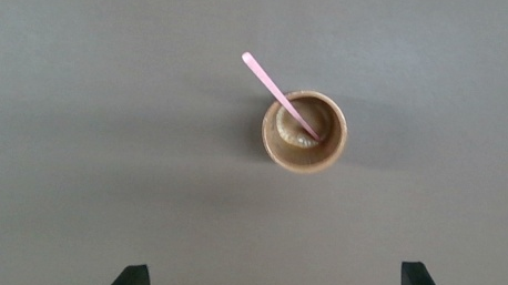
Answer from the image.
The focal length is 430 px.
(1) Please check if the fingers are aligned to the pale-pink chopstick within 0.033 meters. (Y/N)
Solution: N
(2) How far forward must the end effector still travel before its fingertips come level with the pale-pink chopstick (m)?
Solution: 0.26
